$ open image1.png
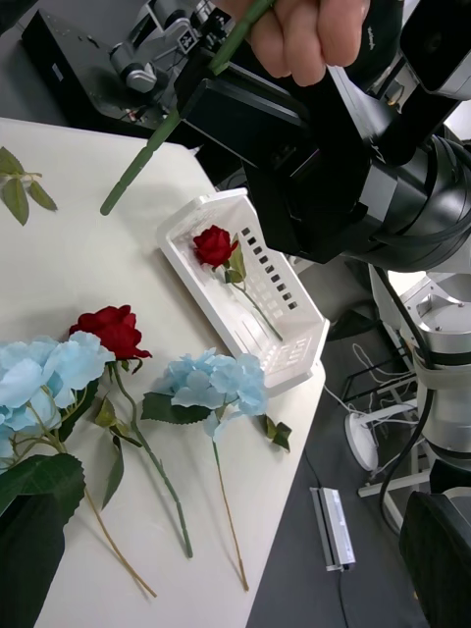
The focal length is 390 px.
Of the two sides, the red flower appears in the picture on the left.
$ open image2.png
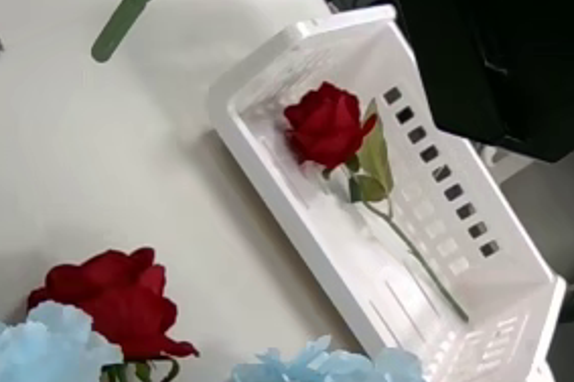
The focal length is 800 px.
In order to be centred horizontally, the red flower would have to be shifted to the right.
